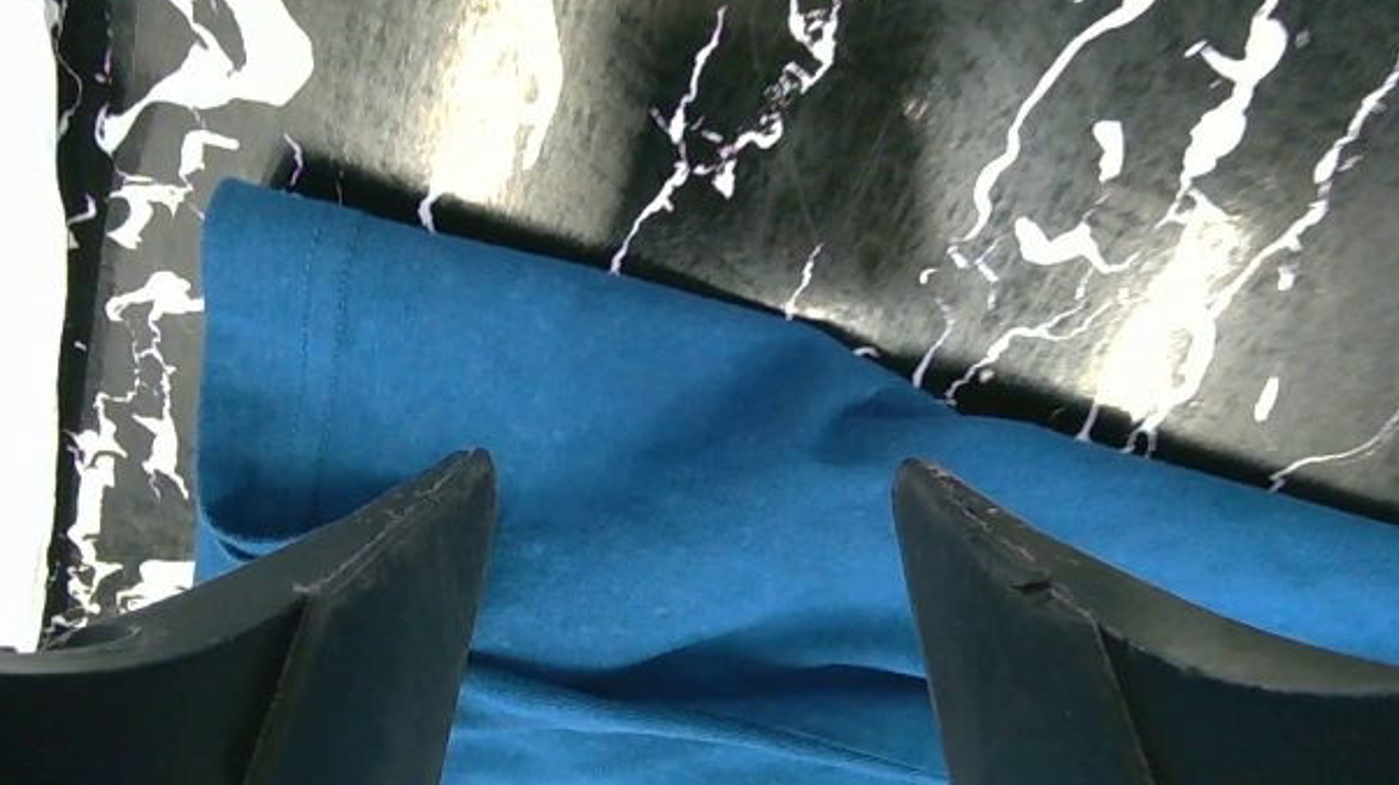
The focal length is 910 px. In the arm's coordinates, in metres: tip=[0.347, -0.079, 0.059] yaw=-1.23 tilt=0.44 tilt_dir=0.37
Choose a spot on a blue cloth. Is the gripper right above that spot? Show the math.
Blue cloth: pixel (693, 728)
Going straight down, the gripper lands at: (698, 380)
Offset right in the picture ≈ 0.000 m
Offset up in the picture ≈ -0.075 m
Picture right, in the arm's axes = (cos(yaw), sin(yaw)) = (cos(-1.23), sin(-1.23)) = (0.334, -0.942)
Picture up, in the arm's axes = (-sin(yaw), cos(yaw)) = (0.942, 0.334)
Move = offset right × picture right + offset up × picture up = 0.000 × (0.334, -0.942) + (-0.075) × (0.942, 0.334) = (-0.071, -0.025) m
New position = tip + move = (0.347, -0.079) + (-0.071, -0.025) = (0.276, -0.104) m
Length of the move = √((-0.071)² + (-0.025)²) = 0.075 m
Lined up (within 0.02 m)? 0.075 ≥ 0.02, so no
